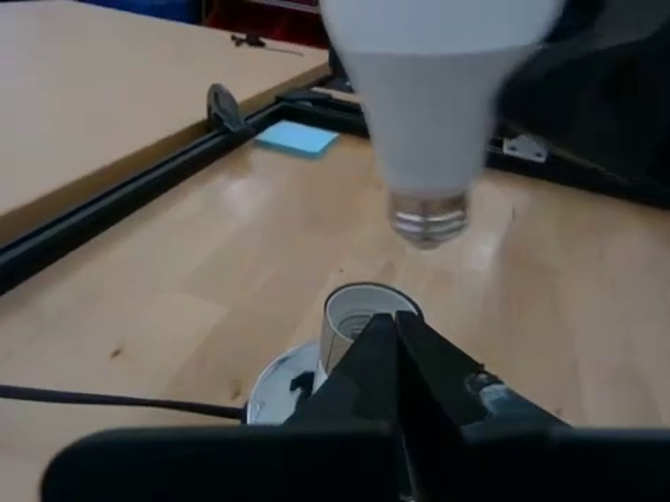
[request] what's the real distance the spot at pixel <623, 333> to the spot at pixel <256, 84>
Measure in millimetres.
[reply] ~577 millimetres
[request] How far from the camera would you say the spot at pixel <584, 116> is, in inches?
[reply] ~5.1 inches
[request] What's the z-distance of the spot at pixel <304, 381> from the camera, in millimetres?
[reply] ~221 millimetres
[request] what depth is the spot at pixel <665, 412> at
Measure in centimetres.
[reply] ~24.8 centimetres
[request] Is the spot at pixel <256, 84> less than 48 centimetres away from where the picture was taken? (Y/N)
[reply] N
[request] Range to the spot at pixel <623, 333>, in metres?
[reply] ~0.301 metres
